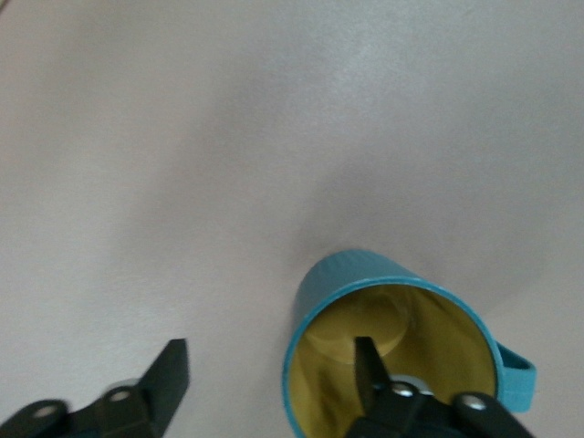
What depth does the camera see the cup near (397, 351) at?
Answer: 0.215 metres
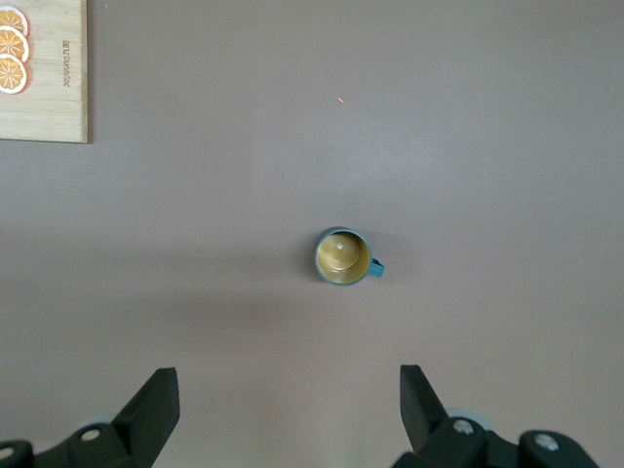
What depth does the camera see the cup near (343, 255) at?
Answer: 0.628 metres
